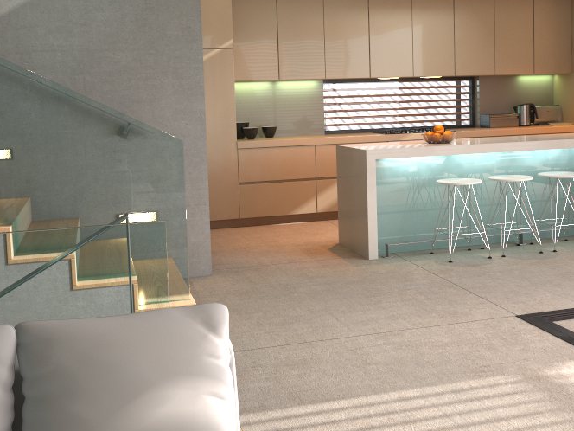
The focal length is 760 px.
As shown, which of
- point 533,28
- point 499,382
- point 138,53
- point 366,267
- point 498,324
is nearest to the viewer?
point 499,382

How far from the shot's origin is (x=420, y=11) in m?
8.46

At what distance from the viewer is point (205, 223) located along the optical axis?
5897mm

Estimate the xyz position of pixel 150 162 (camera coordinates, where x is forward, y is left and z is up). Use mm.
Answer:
(4421, 780, 308)

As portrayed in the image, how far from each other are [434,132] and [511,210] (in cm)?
97

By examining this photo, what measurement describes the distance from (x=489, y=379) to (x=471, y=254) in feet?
9.15

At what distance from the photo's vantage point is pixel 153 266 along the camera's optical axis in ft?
7.78

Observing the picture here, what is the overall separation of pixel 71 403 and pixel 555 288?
414cm

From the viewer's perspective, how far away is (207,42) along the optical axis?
7710 millimetres

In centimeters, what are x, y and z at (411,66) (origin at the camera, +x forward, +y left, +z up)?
(853, -141, 169)

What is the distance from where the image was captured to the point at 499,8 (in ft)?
28.5

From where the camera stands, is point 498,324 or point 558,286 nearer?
point 498,324

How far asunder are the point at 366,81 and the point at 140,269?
22.8 ft

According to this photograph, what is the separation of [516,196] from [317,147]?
7.56 ft

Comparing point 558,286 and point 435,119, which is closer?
point 558,286

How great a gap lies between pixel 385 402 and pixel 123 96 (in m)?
3.23

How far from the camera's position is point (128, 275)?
236cm

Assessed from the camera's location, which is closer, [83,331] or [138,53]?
[83,331]

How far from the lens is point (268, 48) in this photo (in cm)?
810

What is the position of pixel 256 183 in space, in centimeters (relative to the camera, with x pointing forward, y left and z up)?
(806, 32, 34)

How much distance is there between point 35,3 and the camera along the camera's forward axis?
5377 mm

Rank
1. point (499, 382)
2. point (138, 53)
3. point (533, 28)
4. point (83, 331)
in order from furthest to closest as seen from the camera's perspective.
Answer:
1. point (533, 28)
2. point (138, 53)
3. point (499, 382)
4. point (83, 331)

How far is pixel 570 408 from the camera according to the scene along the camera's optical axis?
3246 mm
